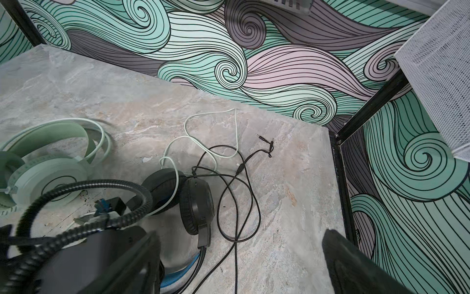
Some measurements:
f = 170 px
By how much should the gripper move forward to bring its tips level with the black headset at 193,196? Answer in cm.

18.1

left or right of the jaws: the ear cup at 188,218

left

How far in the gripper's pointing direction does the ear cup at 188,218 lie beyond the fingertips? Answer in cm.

15.8

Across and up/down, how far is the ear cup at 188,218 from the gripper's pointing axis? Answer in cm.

9.7 left, then 16.8 down

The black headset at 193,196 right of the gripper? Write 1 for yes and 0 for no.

0

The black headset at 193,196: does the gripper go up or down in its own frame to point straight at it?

down

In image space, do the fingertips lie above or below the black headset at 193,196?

below

